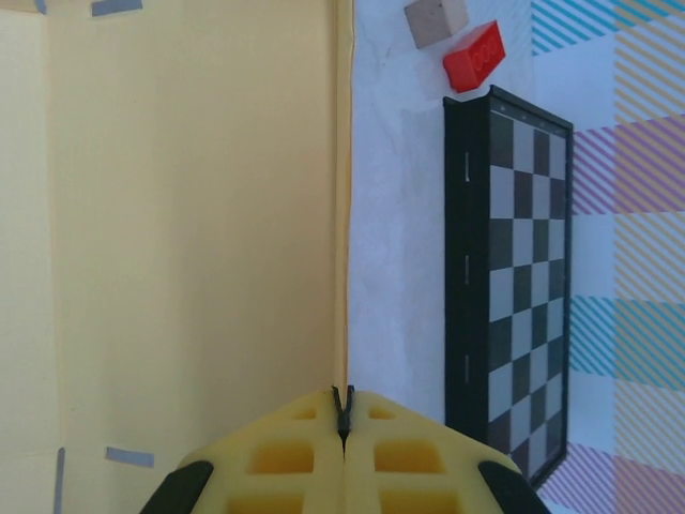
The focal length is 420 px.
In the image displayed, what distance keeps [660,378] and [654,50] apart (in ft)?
1.032

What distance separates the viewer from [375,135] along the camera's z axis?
282 mm

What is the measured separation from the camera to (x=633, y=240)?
1.364ft

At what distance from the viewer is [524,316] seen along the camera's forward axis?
366 millimetres

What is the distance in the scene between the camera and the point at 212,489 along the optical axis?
0.056m

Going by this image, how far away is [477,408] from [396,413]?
287mm

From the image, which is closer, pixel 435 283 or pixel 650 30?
pixel 435 283

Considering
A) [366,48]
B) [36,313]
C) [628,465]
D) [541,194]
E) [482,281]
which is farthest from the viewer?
[628,465]

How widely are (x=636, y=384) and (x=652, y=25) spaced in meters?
0.349

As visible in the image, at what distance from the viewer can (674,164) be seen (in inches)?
15.17

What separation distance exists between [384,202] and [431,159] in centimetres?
6.9

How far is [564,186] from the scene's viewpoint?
1.385 ft

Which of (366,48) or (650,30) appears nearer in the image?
(366,48)

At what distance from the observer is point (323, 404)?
0.082m

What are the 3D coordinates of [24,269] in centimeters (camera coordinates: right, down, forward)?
(-11.4, 0.4, 15.1)

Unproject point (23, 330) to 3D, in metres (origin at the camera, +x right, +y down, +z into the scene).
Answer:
(-0.114, 0.026, 0.151)

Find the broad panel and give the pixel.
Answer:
[183, 214]

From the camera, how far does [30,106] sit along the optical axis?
15.1 cm
